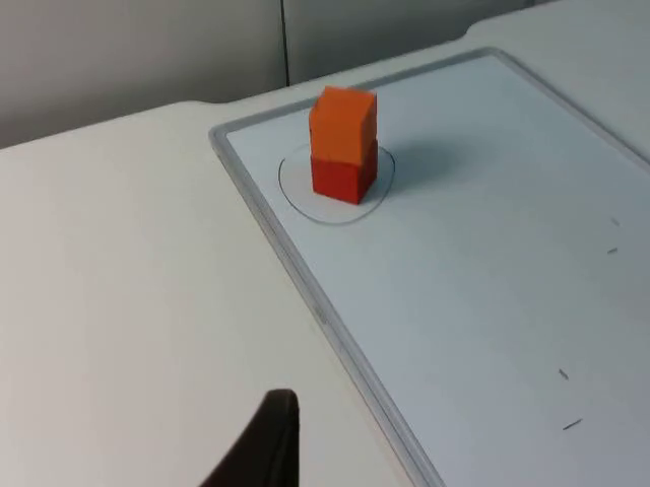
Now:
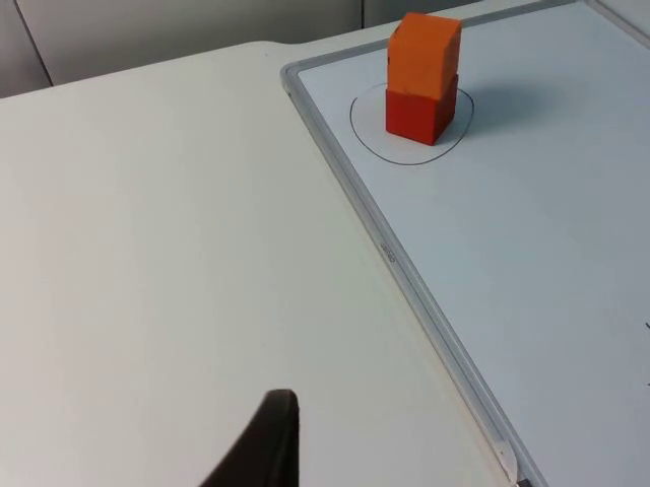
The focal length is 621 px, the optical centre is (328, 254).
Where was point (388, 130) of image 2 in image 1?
[315, 191]
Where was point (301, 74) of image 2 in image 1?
[228, 136]
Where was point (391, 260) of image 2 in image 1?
[323, 322]
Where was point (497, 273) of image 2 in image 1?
[421, 331]
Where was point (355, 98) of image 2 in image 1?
[283, 159]
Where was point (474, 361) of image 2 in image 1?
[404, 421]
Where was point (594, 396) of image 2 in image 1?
[513, 447]
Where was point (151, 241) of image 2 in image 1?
[85, 316]
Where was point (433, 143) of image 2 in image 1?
[358, 203]
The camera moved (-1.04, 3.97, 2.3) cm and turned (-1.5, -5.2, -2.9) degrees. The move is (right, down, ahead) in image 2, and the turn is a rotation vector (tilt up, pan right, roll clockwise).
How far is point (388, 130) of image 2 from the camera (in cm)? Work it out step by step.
Same point in image 1: (315, 191)
Lens distortion: small
Without the rotation = (315, 191) rotated by (1.5, 5.2, 2.9) degrees = (375, 175)
Disparity in y = 175 - 130 = 45 px
Pixels from centre = 175 - 254 = -79 px
Depth = (focal length * move down - pixels from centre * move ahead) / disparity = (621 * 3.97 - (-79) * 2.3) / 45 = (2465.37 - (-181.7)) / 45 = 2647.07 / 45 = 58.8 cm
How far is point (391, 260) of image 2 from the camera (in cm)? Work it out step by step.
Same point in image 1: (323, 322)
Lens distortion: small
Without the rotation = (323, 322) rotated by (1.5, 5.2, 2.9) degrees = (376, 307)
Disparity in y = 307 - 260 = 47 px
Pixels from centre = 307 - 254 = 53 px
Depth = (focal length * move down - pixels from centre * move ahead) / disparity = (621 * 3.97 - 53 * 2.3) / 47 = (2465.37 - 121.9) / 47 = 2343.47 / 47 = 49.9 cm
